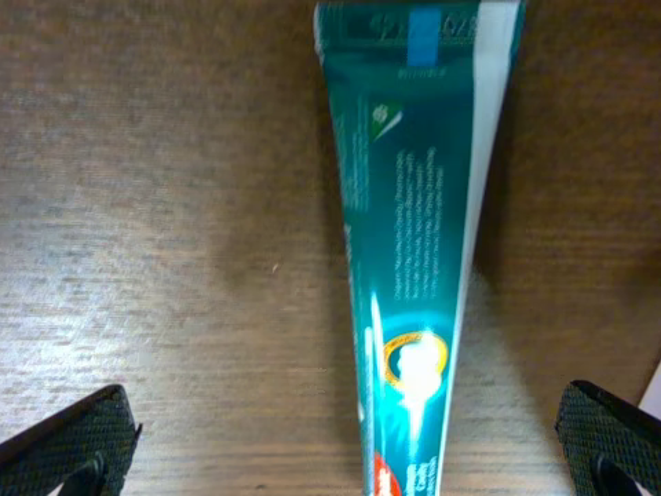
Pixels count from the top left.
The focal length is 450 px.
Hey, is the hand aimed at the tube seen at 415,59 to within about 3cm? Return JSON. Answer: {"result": false}
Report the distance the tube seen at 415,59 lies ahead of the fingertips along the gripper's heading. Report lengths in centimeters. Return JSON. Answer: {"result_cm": 1.3}
